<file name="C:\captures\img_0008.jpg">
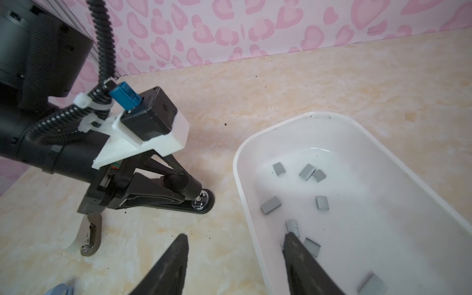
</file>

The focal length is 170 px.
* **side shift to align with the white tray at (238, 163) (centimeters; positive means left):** -0.8
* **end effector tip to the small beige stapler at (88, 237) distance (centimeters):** 29.9
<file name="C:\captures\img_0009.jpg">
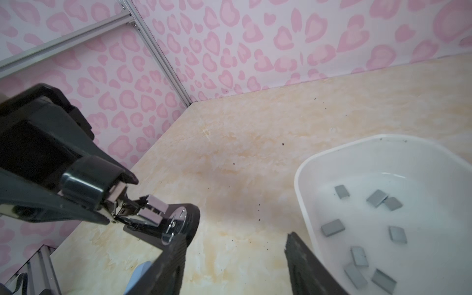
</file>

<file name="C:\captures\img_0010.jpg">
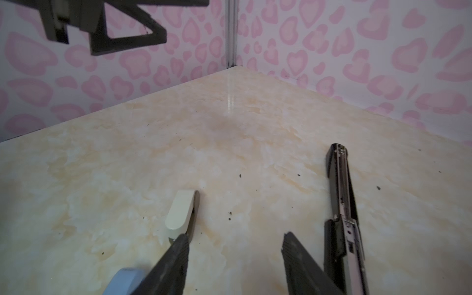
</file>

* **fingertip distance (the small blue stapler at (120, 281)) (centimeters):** 13.3
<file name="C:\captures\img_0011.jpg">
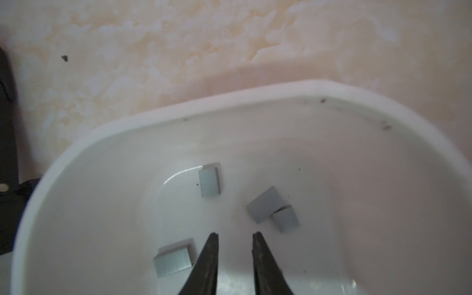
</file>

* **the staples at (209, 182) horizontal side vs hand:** left
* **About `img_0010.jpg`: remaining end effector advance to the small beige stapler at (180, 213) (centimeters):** 7.5
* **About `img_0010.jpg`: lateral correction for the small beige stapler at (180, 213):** left
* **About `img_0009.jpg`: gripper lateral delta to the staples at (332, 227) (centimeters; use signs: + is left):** -13.6
